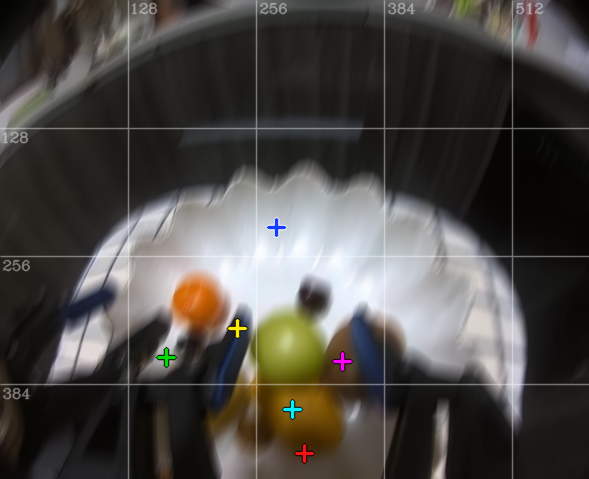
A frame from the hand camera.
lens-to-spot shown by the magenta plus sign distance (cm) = 12.8
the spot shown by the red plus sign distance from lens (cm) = 10.5
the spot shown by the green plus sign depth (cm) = 17.0
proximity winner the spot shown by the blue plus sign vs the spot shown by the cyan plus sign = spot shown by the cyan plus sign
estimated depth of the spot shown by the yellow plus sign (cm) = 10.0
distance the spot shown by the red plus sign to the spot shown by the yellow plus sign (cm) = 10.0
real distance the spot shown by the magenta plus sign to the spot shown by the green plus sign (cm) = 15.3
